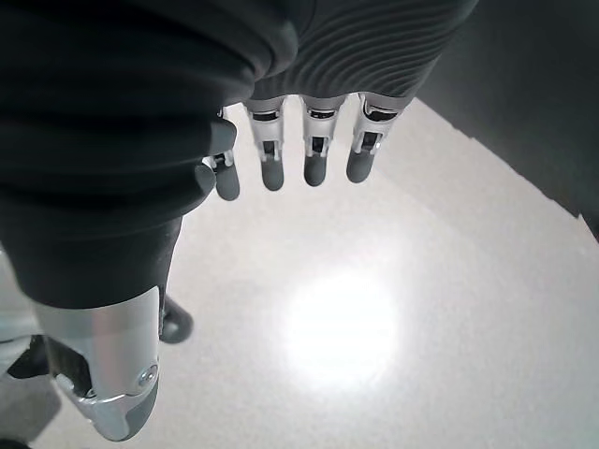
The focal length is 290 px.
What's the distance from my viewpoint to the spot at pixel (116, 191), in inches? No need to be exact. 2
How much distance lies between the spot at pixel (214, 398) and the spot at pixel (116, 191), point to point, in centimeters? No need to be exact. 54
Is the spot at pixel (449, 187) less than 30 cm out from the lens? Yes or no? no
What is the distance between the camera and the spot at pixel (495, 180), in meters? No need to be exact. 0.60
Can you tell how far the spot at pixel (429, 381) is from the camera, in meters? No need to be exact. 0.55
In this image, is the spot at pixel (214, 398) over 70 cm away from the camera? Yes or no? no
